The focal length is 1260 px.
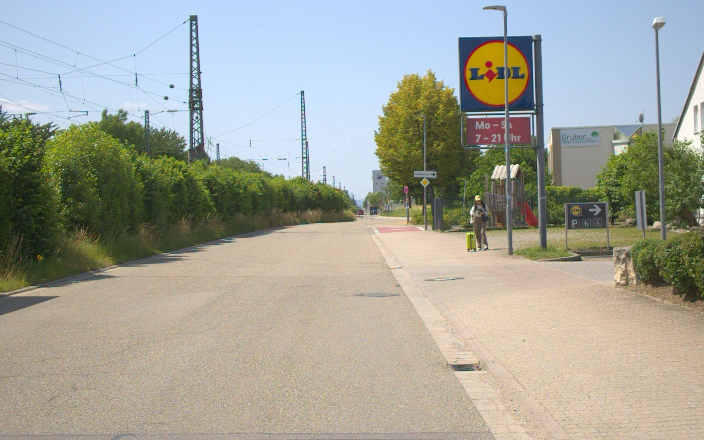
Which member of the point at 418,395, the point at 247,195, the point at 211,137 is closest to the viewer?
the point at 418,395

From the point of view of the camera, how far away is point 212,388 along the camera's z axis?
1105 centimetres

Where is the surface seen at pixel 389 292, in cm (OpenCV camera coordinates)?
(75, 141, 2336)

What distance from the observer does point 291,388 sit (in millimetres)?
11020

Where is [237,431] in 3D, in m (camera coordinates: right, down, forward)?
(-0.79, 1.53, 8.93)

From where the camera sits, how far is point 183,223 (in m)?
50.1

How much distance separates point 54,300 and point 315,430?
13.2 m

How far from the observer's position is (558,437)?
8415mm

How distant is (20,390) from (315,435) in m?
3.43

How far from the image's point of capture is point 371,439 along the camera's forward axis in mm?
8555

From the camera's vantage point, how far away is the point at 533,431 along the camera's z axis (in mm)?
8751

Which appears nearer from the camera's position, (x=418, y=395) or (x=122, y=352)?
(x=418, y=395)

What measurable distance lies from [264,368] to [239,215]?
180ft

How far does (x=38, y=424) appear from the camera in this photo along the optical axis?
9159mm

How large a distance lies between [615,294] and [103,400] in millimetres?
11451

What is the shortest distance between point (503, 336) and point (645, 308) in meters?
3.38

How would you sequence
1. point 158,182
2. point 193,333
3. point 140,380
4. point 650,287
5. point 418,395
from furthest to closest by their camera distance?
point 158,182
point 650,287
point 193,333
point 140,380
point 418,395

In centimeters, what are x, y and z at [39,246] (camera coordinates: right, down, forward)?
(-640, 65, 2593)

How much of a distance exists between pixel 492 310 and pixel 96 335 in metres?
5.93

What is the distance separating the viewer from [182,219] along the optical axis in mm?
50053

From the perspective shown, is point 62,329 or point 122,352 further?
point 62,329

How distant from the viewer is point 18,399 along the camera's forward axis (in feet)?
34.2

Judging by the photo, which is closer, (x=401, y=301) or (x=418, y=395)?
(x=418, y=395)
